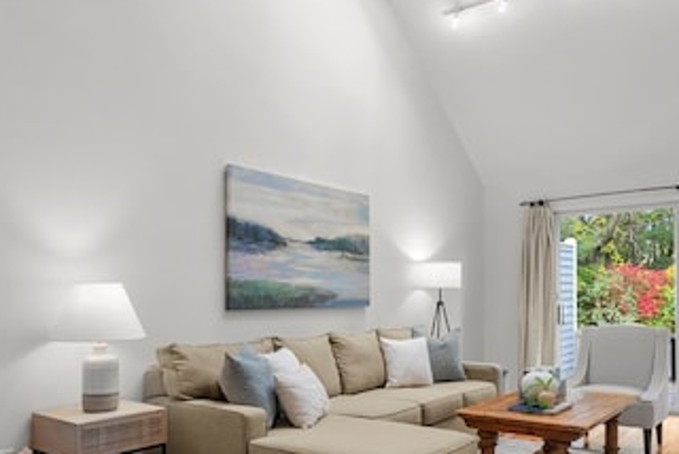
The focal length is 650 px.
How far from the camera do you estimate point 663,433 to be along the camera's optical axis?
15.7 feet

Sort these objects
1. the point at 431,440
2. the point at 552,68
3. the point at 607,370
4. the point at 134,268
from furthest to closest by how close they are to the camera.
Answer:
the point at 552,68 → the point at 607,370 → the point at 134,268 → the point at 431,440

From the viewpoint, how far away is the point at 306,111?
4.60 metres

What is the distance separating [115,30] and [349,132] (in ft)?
6.53

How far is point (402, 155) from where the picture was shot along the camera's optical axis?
5542 millimetres

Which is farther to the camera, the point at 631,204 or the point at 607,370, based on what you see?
the point at 631,204

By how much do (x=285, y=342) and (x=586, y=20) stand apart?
130 inches

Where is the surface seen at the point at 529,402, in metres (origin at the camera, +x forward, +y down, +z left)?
(3.37, 0.95, -1.03)

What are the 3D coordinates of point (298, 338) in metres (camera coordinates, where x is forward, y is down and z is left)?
(4.22, 0.74, 0.27)

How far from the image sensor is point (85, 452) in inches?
106

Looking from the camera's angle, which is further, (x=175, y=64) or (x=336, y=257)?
(x=336, y=257)

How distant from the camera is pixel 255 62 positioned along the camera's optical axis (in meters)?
4.24

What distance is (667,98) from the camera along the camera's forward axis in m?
5.24

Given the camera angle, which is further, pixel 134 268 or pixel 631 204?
pixel 631 204

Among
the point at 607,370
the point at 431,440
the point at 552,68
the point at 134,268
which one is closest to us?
the point at 431,440

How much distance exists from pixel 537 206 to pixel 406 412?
11.2 ft

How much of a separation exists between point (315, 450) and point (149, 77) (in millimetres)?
2167

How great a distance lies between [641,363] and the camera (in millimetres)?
4421

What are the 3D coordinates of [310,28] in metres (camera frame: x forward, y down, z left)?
(4.73, -1.38, 0.19)

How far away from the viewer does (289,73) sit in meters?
4.50

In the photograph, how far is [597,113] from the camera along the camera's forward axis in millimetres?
5596

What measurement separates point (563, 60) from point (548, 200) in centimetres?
159

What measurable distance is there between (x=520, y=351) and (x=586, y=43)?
2943 mm
